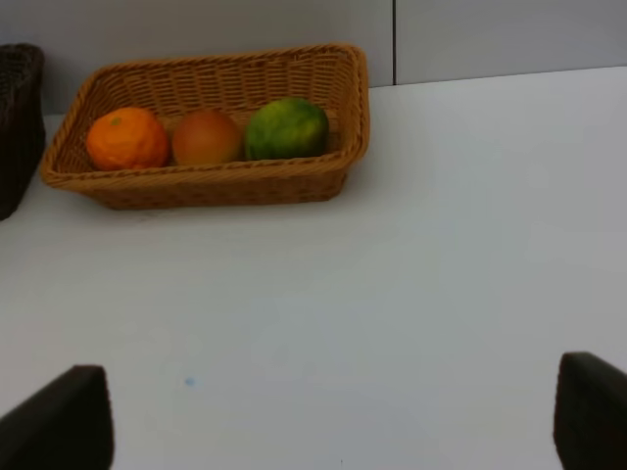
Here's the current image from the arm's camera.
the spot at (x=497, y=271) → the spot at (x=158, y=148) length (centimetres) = 32.8
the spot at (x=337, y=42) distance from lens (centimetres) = 61.8
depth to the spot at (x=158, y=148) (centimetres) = 56.5
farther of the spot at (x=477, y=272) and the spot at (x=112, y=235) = spot at (x=112, y=235)
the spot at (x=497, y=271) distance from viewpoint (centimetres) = 46.4
